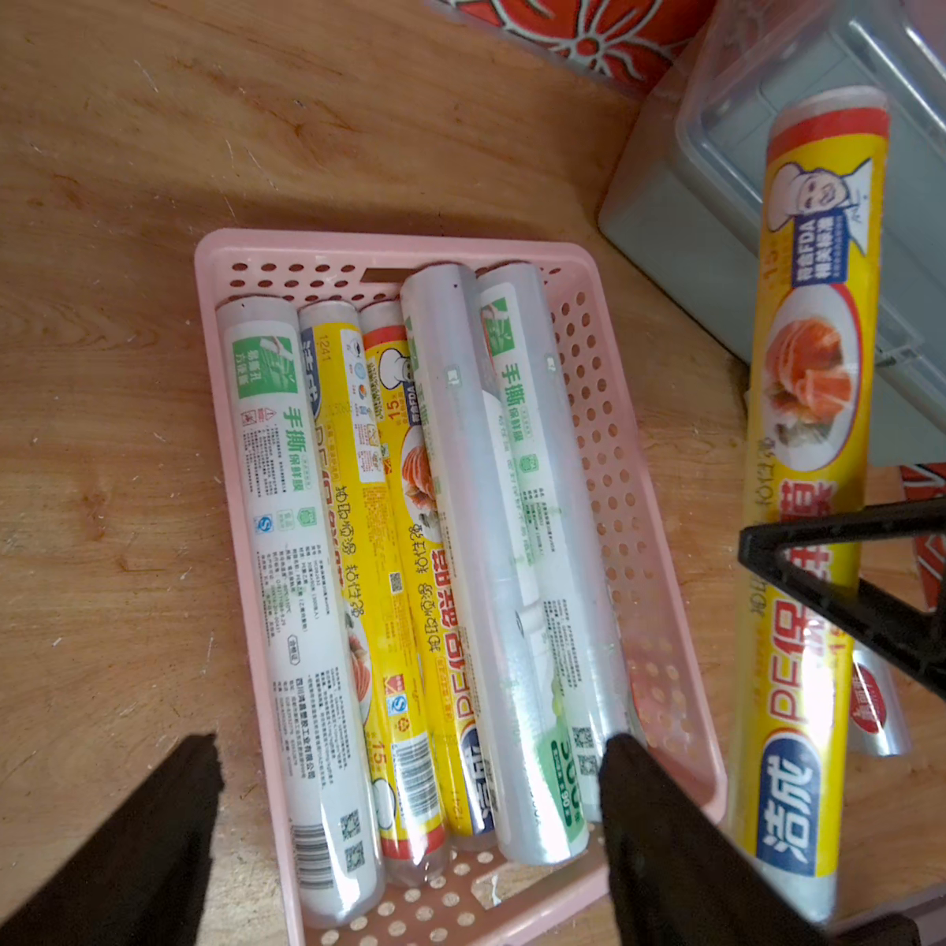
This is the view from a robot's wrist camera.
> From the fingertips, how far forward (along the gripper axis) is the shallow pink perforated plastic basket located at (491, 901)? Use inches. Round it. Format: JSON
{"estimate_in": 3}
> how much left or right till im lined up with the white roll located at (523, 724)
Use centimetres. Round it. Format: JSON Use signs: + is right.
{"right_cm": 6}
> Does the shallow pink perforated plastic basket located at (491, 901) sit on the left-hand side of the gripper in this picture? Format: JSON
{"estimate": false}
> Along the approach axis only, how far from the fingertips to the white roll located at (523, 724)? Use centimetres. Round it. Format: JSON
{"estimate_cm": 12}
